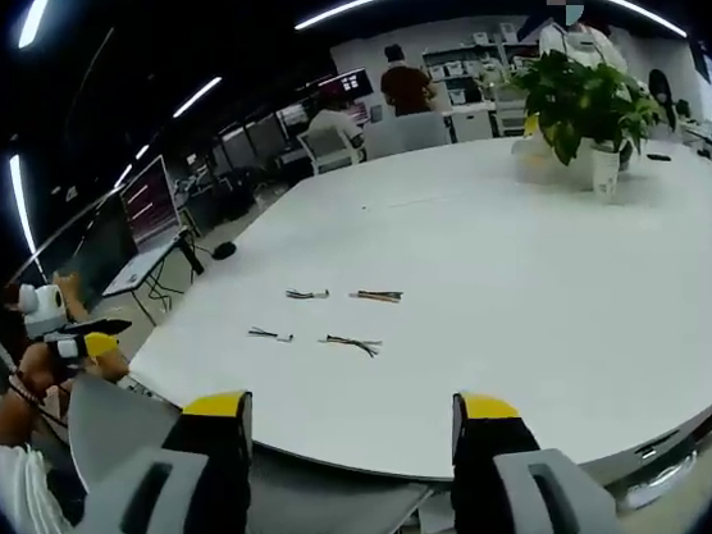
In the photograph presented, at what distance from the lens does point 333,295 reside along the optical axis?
44.4 centimetres

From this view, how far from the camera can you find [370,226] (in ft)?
2.00

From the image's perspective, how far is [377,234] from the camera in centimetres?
56.5

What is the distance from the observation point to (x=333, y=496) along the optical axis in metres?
0.18

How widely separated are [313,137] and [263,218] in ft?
5.75

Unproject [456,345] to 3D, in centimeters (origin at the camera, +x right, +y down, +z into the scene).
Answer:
(11.5, 8.8, 28.5)

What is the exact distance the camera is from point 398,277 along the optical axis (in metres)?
0.42

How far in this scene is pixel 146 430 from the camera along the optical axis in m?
0.25

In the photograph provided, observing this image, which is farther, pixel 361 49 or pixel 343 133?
pixel 361 49

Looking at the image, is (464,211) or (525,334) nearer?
(525,334)

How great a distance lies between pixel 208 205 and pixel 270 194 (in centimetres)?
131.2

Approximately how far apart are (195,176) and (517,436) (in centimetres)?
598.5

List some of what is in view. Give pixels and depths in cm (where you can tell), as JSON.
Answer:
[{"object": "table", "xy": [542, 287], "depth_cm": 29.9}, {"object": "potted plant", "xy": [580, 101]}]

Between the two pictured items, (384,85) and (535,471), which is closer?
(535,471)

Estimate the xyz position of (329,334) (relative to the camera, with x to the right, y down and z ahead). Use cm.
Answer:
(-3.6, 9.4, 36.9)

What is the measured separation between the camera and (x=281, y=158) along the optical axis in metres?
4.63

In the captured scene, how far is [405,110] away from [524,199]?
2260 mm

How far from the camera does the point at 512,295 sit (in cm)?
31.1
